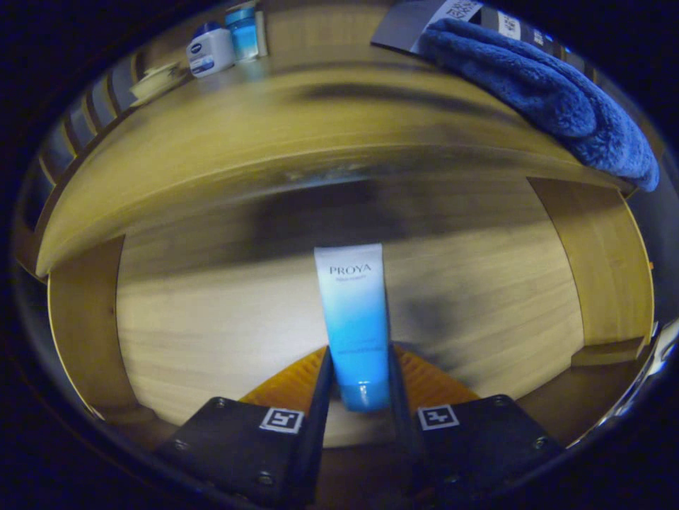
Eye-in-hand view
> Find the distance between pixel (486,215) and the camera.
~16.7cm
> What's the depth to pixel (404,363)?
~11.1cm
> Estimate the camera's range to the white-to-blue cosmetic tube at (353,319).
~12.0cm
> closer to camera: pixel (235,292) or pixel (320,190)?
Pixel (235,292)
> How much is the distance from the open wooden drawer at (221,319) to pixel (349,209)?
~13.5cm
